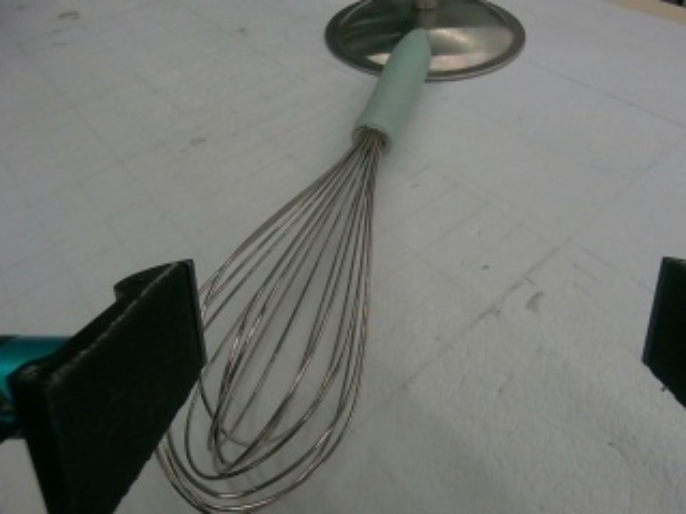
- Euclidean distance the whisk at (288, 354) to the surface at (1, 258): 146 mm
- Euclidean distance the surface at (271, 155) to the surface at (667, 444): 216 mm
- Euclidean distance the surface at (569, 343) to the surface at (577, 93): 185 mm
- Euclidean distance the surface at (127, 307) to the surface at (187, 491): 102 mm
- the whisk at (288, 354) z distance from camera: 177 mm
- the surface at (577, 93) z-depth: 281 mm
